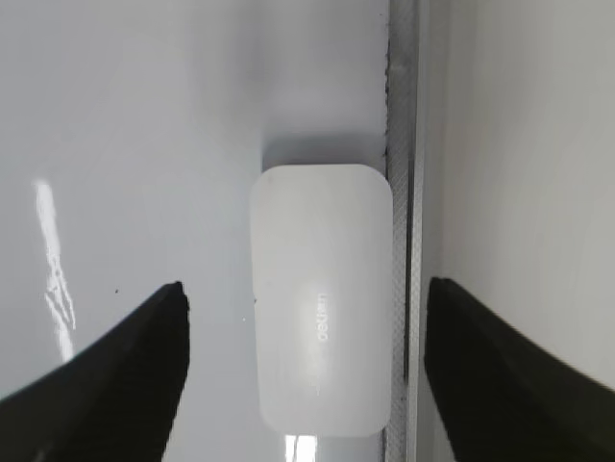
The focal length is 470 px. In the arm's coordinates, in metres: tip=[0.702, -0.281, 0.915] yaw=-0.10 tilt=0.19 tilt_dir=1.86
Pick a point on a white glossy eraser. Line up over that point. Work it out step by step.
White glossy eraser: at (321, 225)
Spot straight below the gripper: (316, 209)
Gap right in the image ≈ 0.003 m
Gap up in the image ≈ -0.008 m
Image right, in the arm's axes = (cos(yaw), sin(yaw)) = (cos(-0.10), sin(-0.10)) = (0.995, -0.100)
Image up, in the arm's axes = (-sin(yaw), cos(yaw)) = (0.100, 0.995)
Move = gap right × image right + gap up × image up = 0.003 × (0.995, -0.100) + (-0.008) × (0.100, 0.995) = (0.002, -0.008) m
Target = tip + move = (0.702, -0.281) + (0.002, -0.008) = (0.704, -0.289) m
Distance to move = √(0.002² + (-0.008)²) = 0.008 m
Lined up before moving (within 0.02 m)? 0.008 < 0.02, so yes
